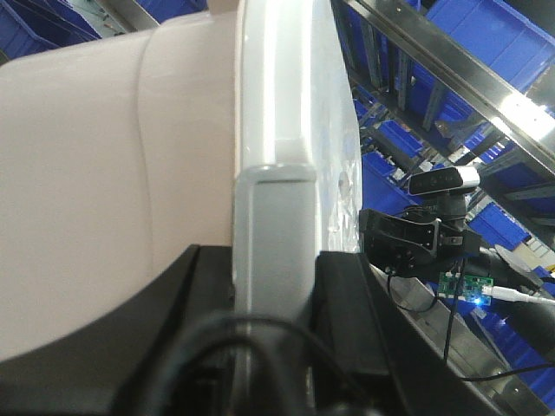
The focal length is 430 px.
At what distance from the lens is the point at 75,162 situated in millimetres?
158

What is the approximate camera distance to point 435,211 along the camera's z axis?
44.9cm

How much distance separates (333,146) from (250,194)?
103 millimetres

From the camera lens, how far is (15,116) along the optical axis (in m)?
0.174

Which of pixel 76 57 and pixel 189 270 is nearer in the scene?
pixel 189 270

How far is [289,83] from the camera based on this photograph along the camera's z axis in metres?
0.107

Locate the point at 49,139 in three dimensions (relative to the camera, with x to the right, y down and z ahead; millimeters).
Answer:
(-82, -19, 165)

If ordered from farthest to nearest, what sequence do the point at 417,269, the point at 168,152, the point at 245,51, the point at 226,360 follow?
1. the point at 417,269
2. the point at 168,152
3. the point at 245,51
4. the point at 226,360

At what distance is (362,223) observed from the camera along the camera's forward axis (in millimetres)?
438

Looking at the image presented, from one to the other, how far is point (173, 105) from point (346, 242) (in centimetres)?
12.5

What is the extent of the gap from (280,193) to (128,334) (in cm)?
4.1

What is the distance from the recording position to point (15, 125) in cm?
17.4

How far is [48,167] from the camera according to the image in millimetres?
162

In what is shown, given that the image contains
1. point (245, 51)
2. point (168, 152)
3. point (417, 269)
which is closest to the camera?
point (245, 51)

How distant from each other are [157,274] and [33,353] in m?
0.079

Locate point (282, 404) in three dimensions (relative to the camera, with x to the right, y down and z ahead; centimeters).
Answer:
(0.3, 4.2, 8.4)

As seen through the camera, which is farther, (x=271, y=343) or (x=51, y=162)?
(x=51, y=162)

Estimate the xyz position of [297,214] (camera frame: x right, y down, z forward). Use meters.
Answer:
(0.007, 0.006, 0.093)

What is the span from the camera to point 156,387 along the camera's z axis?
6.4 centimetres

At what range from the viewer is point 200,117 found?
0.457 ft

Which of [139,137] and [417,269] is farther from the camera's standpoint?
[417,269]

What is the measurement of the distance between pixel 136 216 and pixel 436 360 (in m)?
0.104

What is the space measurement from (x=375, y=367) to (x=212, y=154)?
0.271 ft
